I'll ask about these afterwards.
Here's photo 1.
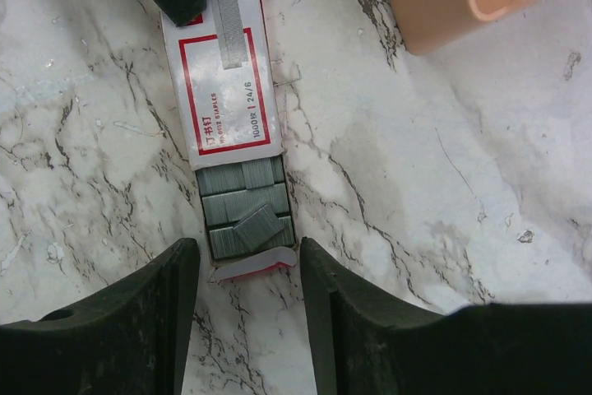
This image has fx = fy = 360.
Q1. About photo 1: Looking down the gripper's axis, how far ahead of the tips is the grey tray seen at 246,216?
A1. 0.2 inches

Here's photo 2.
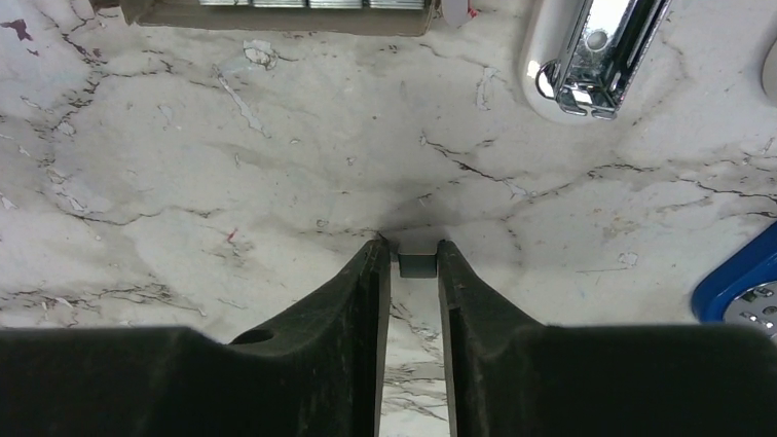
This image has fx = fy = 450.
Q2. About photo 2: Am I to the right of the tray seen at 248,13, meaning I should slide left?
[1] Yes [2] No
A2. [1]

